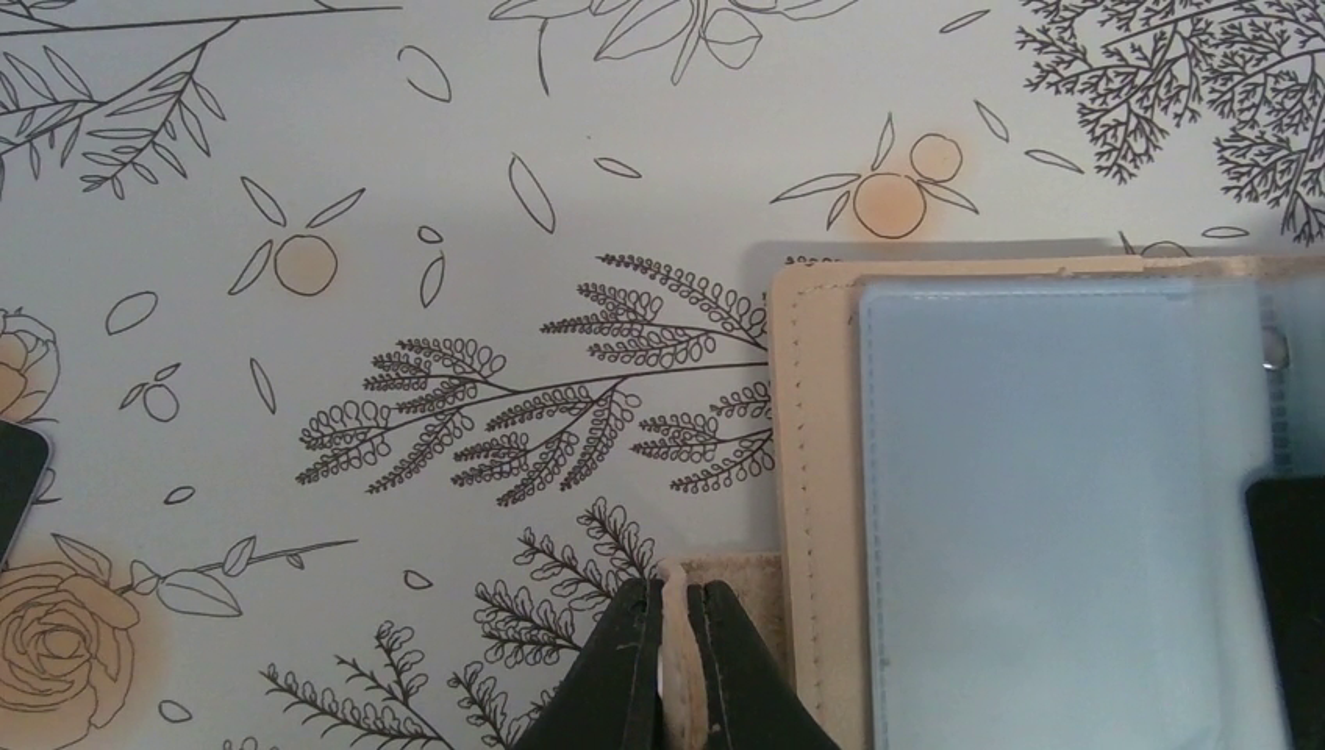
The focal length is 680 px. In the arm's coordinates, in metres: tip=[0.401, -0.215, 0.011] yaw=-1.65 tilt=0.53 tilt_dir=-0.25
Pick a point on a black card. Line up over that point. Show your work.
Black card: at (1285, 500)
Spot straight below the gripper: (675, 610)
Gap right in the image ≈ 0.090 m
Gap up in the image ≈ 0.015 m
Image right, in the arm's axes = (cos(yaw), sin(yaw)) = (cos(-1.65), sin(-1.65)) = (-0.079, -0.997)
Image up, in the arm's axes = (-sin(yaw), cos(yaw)) = (0.997, -0.079)
Move = gap right · image right + gap up · image up = 0.090 · (-0.079, -0.997) + 0.015 · (0.997, -0.079) = (0.008, -0.091) m
Target = tip + move = (0.401, -0.215) + (0.008, -0.091) = (0.409, -0.306) m
Length of the move = √(0.008² + (-0.091)²) = 0.091 m
Lined up to begin with (within 0.02 m)? 0.091 ≥ 0.02, so no
